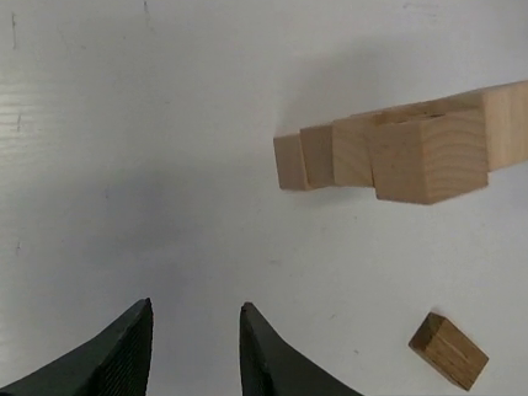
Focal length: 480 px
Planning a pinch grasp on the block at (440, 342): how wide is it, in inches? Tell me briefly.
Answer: To grasp the block at (440, 342), the gripper must open about 1.2 inches.
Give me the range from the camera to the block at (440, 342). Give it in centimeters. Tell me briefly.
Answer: The z-distance from the camera to the block at (440, 342) is 32.7 centimeters.
